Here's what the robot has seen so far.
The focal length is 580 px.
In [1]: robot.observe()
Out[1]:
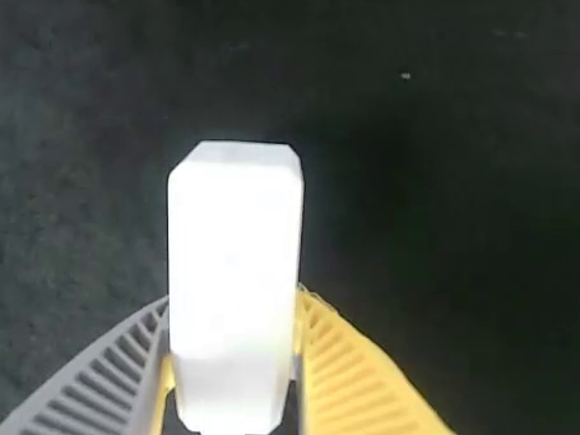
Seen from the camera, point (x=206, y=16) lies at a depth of 12 centimetres.
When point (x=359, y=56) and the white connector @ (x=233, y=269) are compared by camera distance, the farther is point (x=359, y=56).
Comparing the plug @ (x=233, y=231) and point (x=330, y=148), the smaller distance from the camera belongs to the plug @ (x=233, y=231).
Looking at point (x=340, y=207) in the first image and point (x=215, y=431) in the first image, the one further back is point (x=340, y=207) in the first image.
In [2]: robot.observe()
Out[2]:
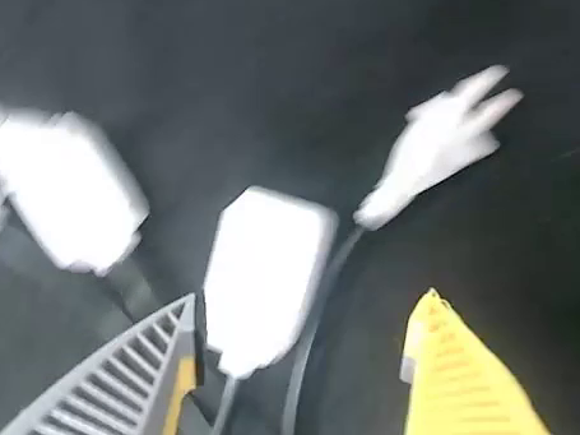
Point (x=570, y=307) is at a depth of 18 centimetres.
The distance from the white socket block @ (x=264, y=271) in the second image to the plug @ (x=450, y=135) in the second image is 7 centimetres.
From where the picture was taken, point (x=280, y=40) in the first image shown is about 13 centimetres away.
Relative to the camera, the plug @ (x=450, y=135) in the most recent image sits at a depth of 19 centimetres.
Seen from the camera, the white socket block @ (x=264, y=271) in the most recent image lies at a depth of 20 centimetres.
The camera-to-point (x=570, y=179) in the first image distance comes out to 13 centimetres.
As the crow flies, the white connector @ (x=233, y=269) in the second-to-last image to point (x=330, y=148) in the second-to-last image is 4 centimetres.
